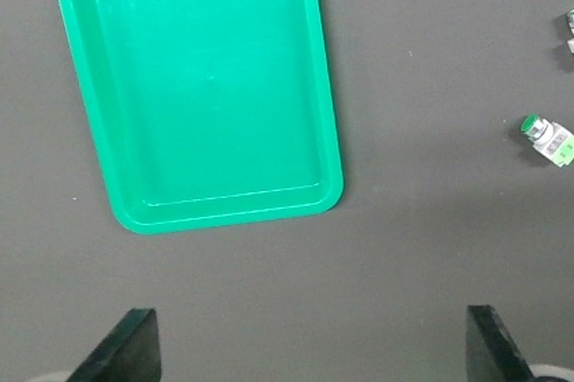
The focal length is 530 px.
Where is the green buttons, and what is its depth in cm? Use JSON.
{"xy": [550, 137], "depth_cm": 58.0}
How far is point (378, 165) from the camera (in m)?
0.61
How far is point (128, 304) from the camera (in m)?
0.66
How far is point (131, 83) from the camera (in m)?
0.59
